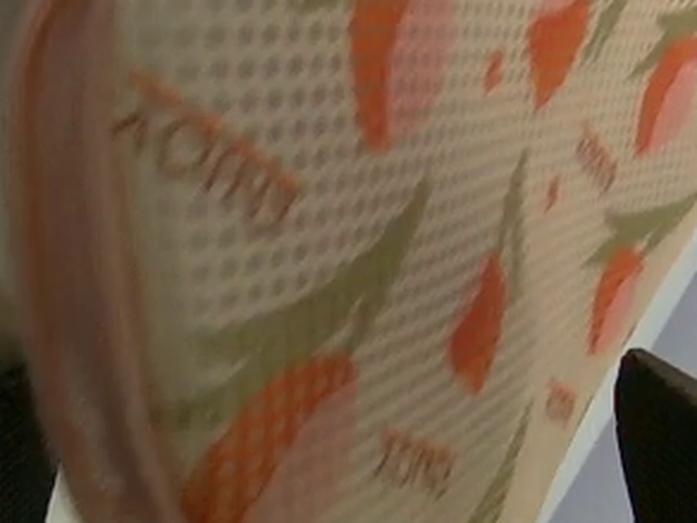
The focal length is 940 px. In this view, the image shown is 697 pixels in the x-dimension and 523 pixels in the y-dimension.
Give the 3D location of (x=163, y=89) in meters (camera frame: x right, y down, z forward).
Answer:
(-0.017, -0.016, 0.086)

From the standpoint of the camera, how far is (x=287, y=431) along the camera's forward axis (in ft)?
0.36

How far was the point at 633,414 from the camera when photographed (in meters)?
0.14

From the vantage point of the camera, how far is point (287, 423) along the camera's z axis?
0.358 feet

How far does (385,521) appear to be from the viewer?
5.13 inches

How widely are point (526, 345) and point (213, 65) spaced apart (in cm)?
8.5

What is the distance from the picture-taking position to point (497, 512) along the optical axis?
0.16 metres

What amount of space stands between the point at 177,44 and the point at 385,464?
0.219 ft

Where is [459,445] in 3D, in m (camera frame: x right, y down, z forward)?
(0.017, 0.028, 0.143)

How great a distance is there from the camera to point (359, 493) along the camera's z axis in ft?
0.41

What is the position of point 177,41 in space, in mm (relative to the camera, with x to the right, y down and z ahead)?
(-16, -20, 86)

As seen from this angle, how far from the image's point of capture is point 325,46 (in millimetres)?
99

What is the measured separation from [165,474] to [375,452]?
0.117 ft

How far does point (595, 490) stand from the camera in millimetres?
801

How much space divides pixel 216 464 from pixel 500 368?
61mm

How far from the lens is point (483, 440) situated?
14.9 cm
